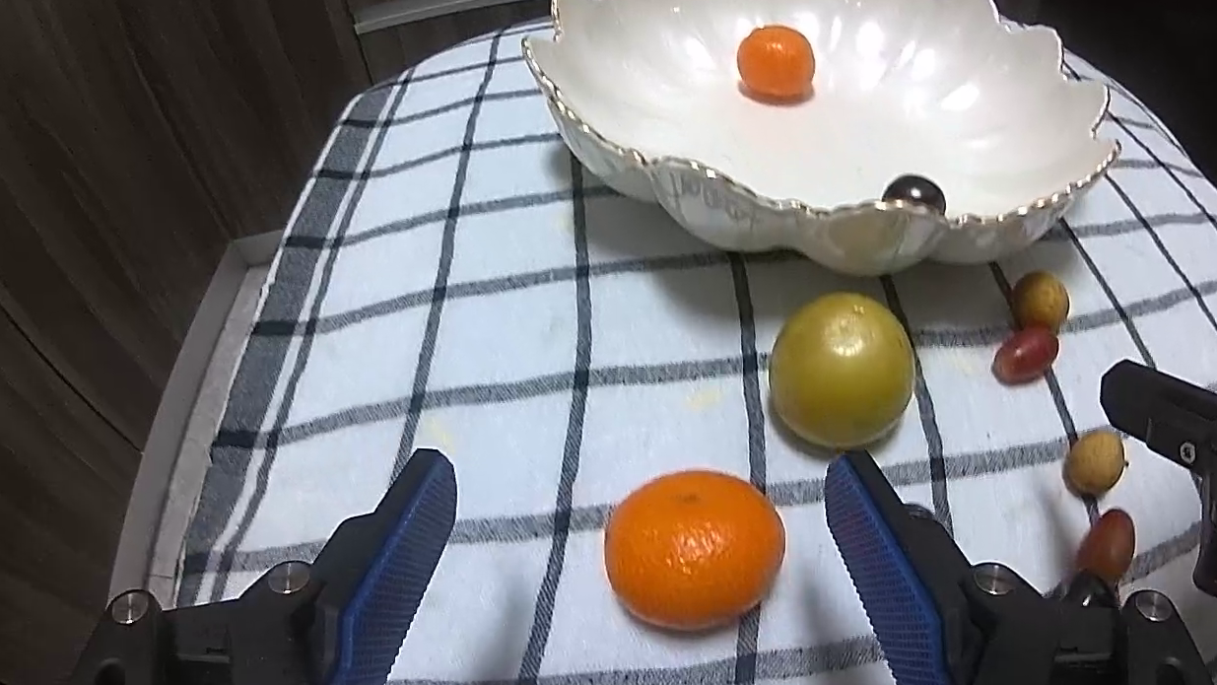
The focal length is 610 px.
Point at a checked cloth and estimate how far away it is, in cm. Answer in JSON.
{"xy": [468, 318], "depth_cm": 23.6}
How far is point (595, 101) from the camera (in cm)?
28.6
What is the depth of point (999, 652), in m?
0.054
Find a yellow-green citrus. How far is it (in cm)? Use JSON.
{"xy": [842, 370], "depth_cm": 16.7}
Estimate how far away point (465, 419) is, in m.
0.205
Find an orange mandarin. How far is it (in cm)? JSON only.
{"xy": [695, 550], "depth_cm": 13.4}
